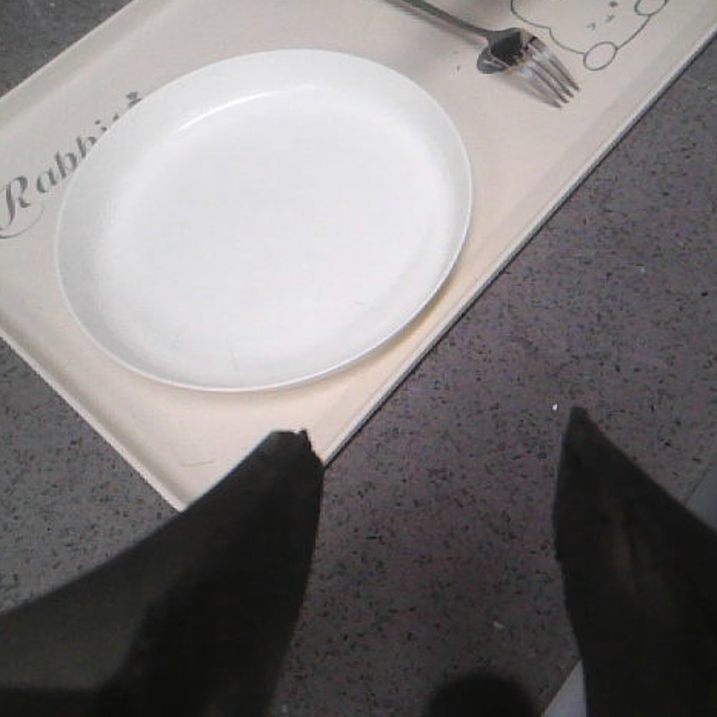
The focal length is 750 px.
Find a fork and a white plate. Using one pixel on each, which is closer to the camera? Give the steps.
Fork: at (514, 48), depth ≈ 38.9 cm
White plate: at (268, 217), depth ≈ 35.0 cm
Depths: 35.0 < 38.9
Closer: white plate
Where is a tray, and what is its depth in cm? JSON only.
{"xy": [626, 36], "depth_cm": 39.0}
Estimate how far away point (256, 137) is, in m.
0.375
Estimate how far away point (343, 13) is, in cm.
41.9
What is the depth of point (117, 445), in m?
0.293
